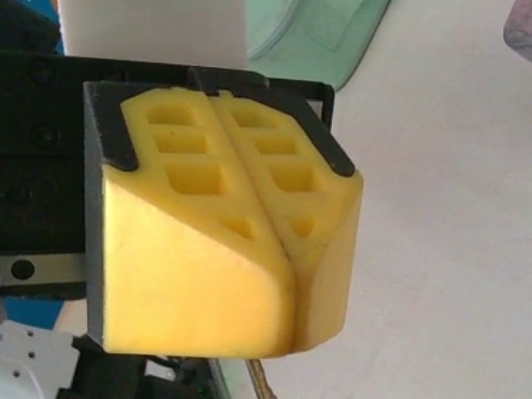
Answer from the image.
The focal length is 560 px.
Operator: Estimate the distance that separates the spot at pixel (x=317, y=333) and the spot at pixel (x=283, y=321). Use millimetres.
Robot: They're about 10 millimetres apart.
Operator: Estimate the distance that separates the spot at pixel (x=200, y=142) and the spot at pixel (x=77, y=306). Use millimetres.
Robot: They're about 757 millimetres apart.
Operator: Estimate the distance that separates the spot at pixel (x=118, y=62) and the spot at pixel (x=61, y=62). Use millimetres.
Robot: They're about 13 millimetres apart.
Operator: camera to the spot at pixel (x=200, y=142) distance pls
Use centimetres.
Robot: 11.1 centimetres, roughly.
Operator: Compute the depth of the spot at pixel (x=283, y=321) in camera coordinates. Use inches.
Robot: It's roughly 3.3 inches from the lens.
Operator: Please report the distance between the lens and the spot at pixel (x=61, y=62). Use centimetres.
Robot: The depth is 13.4 centimetres.
